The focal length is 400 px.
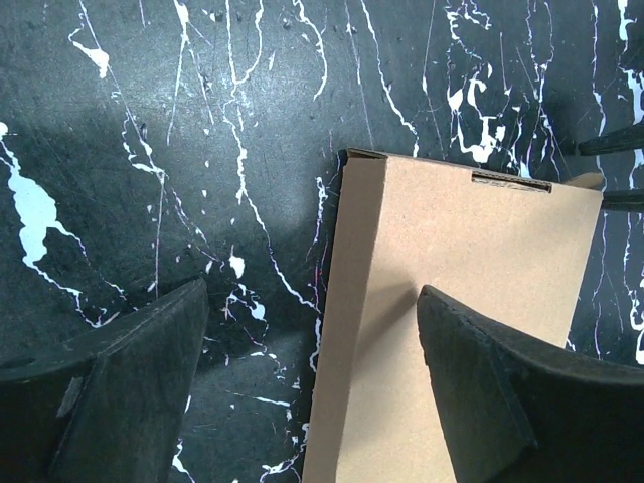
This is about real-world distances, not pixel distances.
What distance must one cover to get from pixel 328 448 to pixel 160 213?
11.6cm

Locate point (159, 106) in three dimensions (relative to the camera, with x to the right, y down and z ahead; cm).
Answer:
(-5.2, -4.6, 13.2)

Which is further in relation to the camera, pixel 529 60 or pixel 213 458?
pixel 529 60

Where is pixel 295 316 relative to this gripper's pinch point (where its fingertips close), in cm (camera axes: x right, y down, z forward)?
(-0.7, 1.2, 2.2)

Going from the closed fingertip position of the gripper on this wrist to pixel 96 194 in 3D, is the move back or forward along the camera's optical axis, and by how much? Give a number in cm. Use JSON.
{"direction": "back", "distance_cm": 2.0}

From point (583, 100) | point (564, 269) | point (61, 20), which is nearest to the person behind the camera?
point (61, 20)

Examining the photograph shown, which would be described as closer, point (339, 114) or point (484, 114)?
point (339, 114)

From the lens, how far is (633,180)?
25.5cm

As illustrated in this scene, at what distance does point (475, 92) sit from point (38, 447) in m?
0.201

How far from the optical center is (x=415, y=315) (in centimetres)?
15.4

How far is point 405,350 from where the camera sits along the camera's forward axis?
156 millimetres

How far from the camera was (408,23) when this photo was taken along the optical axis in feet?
0.537

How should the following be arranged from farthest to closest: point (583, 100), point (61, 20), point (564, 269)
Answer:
point (583, 100)
point (564, 269)
point (61, 20)

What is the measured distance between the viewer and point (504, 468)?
8.2 centimetres

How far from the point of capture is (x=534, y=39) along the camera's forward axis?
7.65 inches

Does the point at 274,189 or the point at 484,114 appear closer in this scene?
the point at 274,189

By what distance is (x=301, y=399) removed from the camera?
182 mm

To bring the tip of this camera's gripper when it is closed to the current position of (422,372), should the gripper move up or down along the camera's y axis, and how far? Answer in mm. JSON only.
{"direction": "down", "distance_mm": 34}

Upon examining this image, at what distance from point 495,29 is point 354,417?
184 mm

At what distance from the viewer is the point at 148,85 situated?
0.424 feet

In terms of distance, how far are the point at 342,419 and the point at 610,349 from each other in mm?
249

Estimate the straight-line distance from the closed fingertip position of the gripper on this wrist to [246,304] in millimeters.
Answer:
29

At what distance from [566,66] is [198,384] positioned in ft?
0.789

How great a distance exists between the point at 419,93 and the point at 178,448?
18.2 centimetres

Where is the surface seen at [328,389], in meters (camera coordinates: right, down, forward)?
(0.006, 0.062, 0.167)

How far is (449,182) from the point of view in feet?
0.485

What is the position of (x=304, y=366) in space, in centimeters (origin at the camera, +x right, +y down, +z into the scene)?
(-0.5, 5.5, 17.8)
